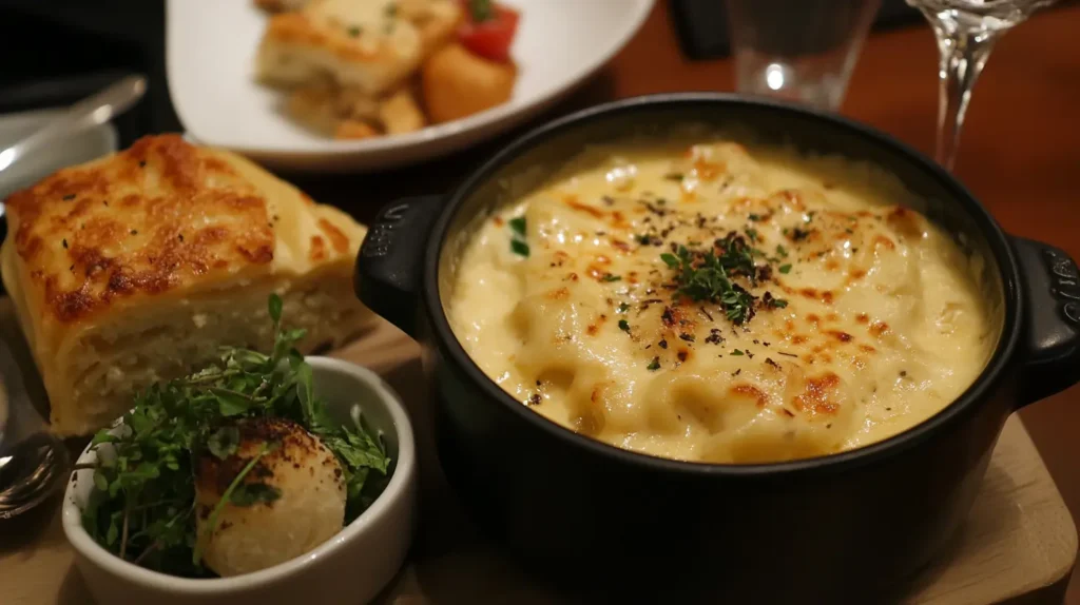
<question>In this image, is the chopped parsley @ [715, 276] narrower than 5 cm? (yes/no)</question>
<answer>Yes</answer>
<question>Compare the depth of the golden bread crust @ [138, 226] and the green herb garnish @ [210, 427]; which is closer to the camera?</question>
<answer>The green herb garnish</answer>
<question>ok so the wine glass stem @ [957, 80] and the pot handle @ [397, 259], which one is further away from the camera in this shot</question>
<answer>The wine glass stem</answer>
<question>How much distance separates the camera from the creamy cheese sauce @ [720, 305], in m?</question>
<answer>Approximately 0.407 m</answer>
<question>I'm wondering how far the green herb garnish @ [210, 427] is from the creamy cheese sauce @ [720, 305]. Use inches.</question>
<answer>Approximately 5.6 in</answer>
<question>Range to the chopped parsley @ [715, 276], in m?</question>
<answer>Approximately 0.410 m</answer>
